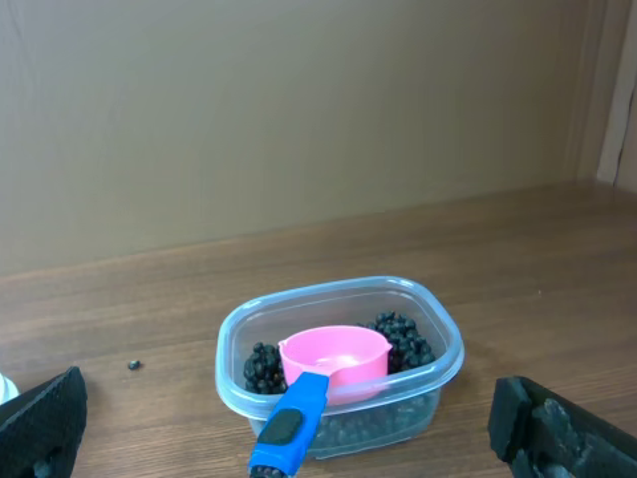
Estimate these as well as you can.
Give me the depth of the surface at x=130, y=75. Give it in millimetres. around 515 millimetres
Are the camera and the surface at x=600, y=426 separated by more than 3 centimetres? yes
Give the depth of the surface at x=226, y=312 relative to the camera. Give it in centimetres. around 45.6 centimetres
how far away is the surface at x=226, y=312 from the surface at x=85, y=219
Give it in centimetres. around 28.0 centimetres
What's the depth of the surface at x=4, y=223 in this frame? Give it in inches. around 22.2 inches
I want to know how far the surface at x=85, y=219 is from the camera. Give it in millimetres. around 583 millimetres
